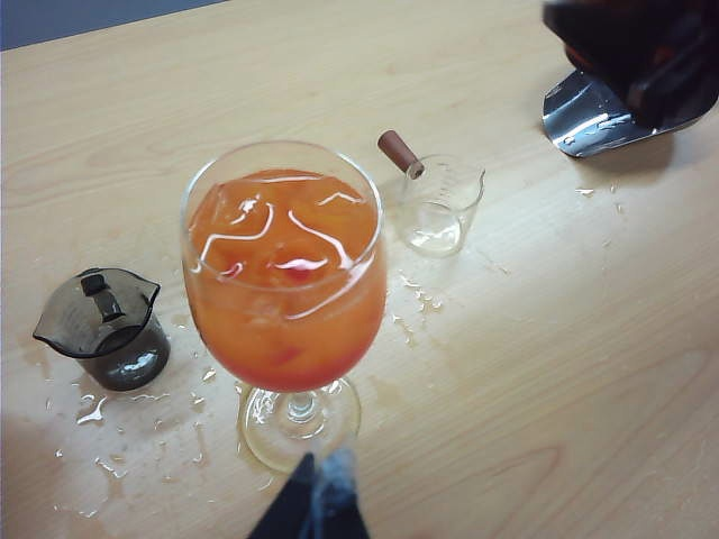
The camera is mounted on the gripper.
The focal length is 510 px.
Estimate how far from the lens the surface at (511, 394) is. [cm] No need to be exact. 35
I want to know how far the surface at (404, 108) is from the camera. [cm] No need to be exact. 51
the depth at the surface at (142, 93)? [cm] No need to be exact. 49
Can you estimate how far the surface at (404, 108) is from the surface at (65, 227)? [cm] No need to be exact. 32
